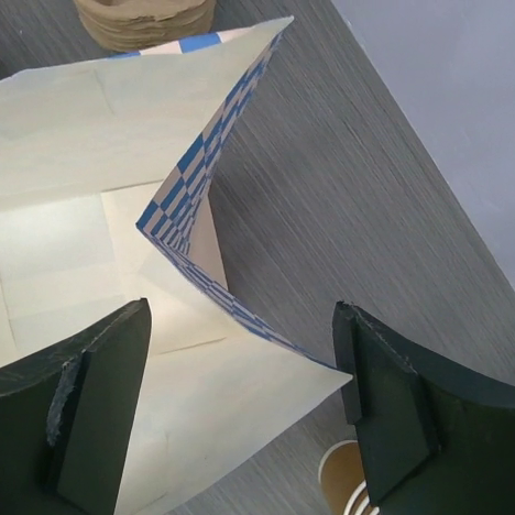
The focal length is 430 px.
Q: Would moving the gripper 16 in in its pointing direction leave it still before the brown cardboard cup carrier located at (122, 24)? Return a boolean.
A: false
Q: Relative to my fingertips, how far to the side is the brown cardboard cup carrier located at (122, 24)?
A: Approximately 3.5 in to the left.
